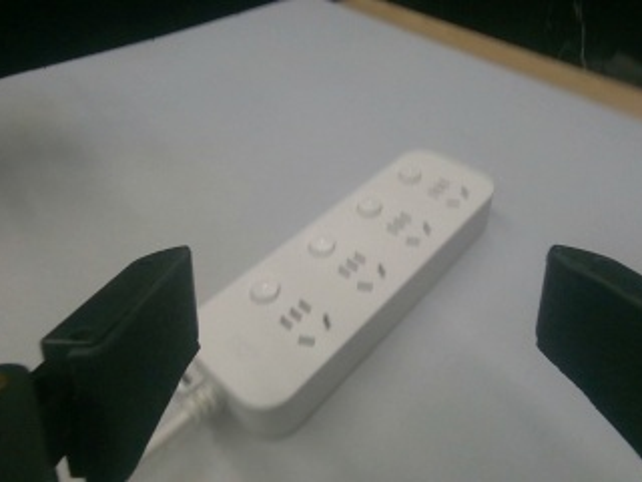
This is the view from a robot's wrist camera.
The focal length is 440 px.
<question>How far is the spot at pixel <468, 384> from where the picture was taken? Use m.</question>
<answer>The spot at pixel <468, 384> sits about 0.215 m away.</answer>
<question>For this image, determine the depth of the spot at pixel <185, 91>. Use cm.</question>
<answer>That's 44.2 cm.</answer>
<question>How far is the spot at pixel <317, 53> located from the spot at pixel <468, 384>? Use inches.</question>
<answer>~16.1 in</answer>
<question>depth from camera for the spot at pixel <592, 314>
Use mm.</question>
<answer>Estimated at 80 mm.</answer>
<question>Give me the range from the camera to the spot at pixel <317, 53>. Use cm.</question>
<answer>The depth is 49.7 cm.</answer>
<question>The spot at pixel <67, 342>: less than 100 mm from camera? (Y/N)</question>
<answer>Y</answer>
